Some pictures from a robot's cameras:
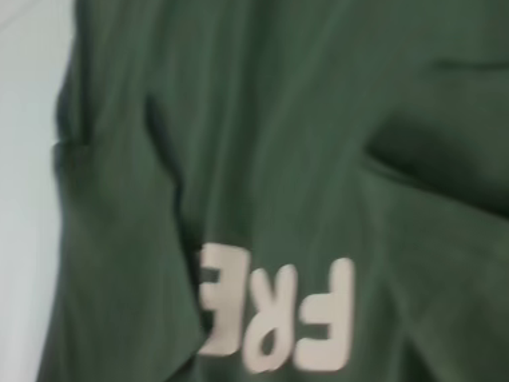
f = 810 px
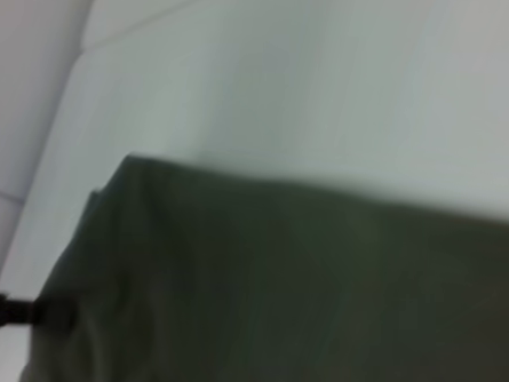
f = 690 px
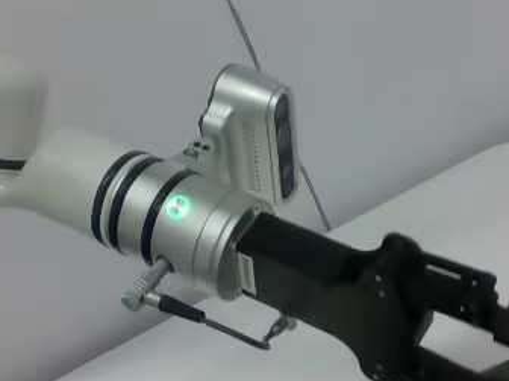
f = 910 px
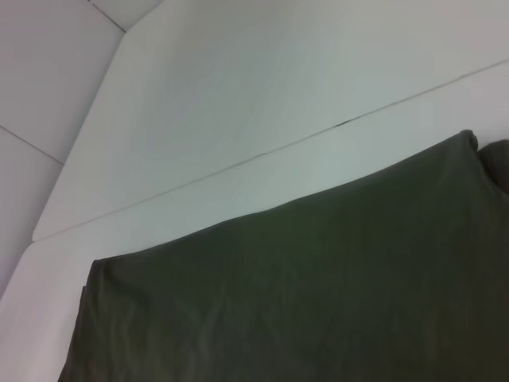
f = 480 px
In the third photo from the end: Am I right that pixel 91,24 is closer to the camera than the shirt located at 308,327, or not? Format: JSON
{"result": false}
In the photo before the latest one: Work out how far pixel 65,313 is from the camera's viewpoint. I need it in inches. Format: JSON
{"result_in": 33.1}
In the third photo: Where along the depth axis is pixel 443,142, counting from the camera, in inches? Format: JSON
{"result_in": 37.1}
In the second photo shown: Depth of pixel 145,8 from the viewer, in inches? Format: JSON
{"result_in": 30.3}
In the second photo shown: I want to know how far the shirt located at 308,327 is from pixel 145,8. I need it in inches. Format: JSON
{"result_in": 20.0}
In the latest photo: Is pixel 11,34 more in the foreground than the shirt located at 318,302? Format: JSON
{"result": false}
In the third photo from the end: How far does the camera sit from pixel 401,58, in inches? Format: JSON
{"result_in": 16.0}
